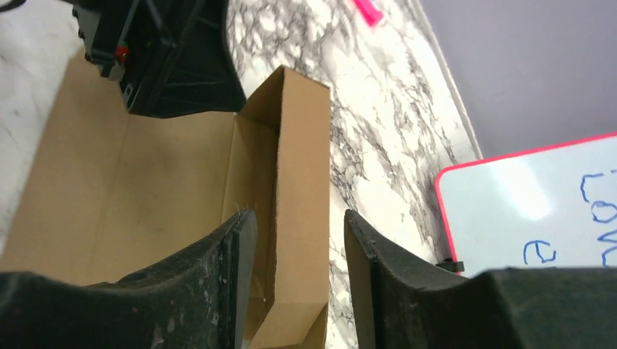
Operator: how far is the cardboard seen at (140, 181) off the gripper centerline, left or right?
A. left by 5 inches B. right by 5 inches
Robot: A
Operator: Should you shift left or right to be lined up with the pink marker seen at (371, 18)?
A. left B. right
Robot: B
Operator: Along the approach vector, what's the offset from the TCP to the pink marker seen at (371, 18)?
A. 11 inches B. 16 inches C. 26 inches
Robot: B
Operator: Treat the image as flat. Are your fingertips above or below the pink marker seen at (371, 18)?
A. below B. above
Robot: A
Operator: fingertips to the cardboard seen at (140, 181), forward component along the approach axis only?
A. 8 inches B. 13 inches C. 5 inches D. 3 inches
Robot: D
